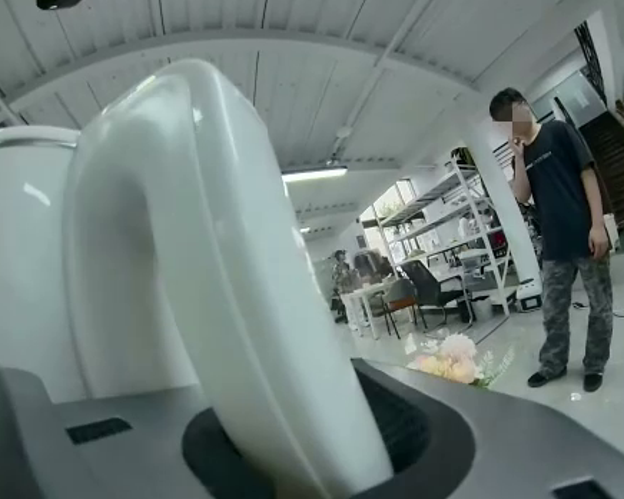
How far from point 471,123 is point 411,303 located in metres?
3.920

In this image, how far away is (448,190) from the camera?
169.98 inches

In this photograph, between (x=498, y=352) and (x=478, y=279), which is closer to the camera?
(x=498, y=352)

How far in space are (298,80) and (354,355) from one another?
15.899 ft

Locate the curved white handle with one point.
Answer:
(215, 320)

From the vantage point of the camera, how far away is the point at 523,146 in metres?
1.123

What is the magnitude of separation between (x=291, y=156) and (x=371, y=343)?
4.400 metres

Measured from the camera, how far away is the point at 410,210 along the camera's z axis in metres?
5.389

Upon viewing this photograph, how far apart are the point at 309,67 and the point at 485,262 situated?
432.1 centimetres

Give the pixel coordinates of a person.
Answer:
(563, 249)

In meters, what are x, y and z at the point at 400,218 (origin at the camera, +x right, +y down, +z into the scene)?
(2.521, -0.920, 5.896)

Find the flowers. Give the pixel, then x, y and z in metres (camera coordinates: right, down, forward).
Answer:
(454, 358), at (0.381, 0.300, 0.479)

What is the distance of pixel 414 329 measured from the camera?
4.130m

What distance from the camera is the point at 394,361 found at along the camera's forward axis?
9.984ft

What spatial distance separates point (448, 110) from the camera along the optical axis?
367.6 cm

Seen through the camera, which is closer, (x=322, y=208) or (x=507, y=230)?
(x=507, y=230)

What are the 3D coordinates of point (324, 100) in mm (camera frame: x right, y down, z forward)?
(154, -2474, 3206)

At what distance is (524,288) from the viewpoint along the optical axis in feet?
8.277

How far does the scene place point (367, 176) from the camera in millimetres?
6238

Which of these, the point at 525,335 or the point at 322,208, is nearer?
the point at 525,335
